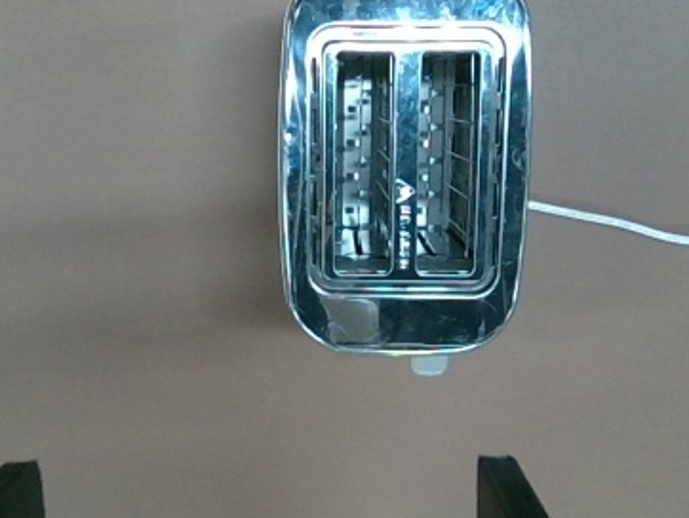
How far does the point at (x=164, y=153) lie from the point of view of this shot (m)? Depth: 0.626 m.
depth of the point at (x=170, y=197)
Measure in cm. 63.5 cm or so.
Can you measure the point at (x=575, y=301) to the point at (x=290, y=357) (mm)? Straight line: 257 mm.
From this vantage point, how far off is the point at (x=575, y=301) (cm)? It's about 66.3 cm away.
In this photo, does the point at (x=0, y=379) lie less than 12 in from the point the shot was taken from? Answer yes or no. No.
